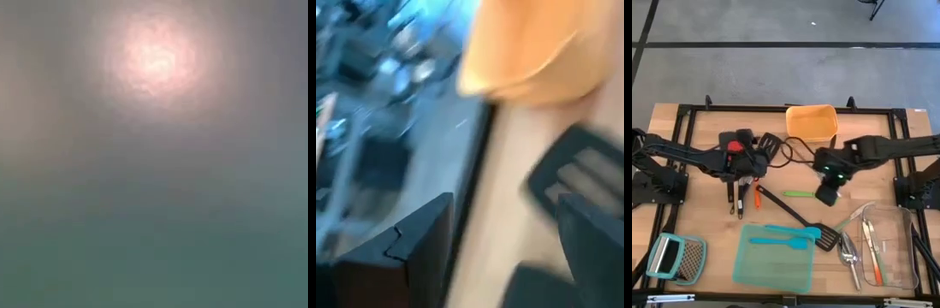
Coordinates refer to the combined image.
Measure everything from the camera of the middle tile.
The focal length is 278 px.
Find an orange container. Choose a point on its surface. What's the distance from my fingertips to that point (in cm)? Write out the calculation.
Where the fingertips would meet: at (504, 205), depth ~ 11.0 cm
Orange container: at (535, 47), depth ~ 34.4 cm
Ahead = object depth - fingertip depth = 34.4 - 11.0 = 23.4 cm
Right of the fingertips ~ 6.1 cm
Down from the fingertips ~ -15.5 cm
Straight-line distance = sqrt(ahead**2 + right**2 + down**2) = sqrt(23.4**2 + 6.1**2 + (-15.5)**2) = 28.7 cm
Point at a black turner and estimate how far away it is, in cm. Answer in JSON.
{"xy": [604, 185], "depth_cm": 20.3}
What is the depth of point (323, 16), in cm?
261.7
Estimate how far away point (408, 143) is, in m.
2.889
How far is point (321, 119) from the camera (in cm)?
259.8
